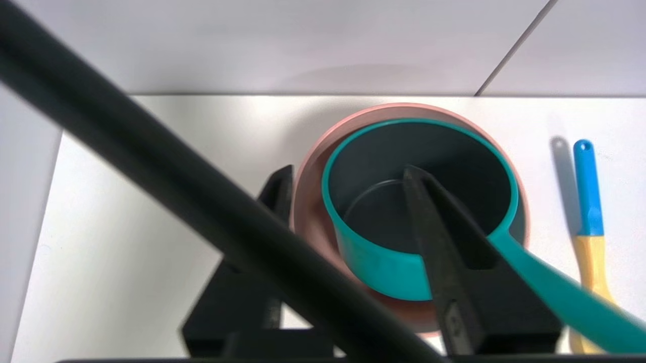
Please report the distance between the lens and point (621,266).
26.0 cm
What's the z-distance of point (565,110) from the camera?
29.2 cm
What is the true 3D distance from point (204,52) to point (355,211)?
18.0 cm
distance from camera to point (204,52)?
26.2 cm
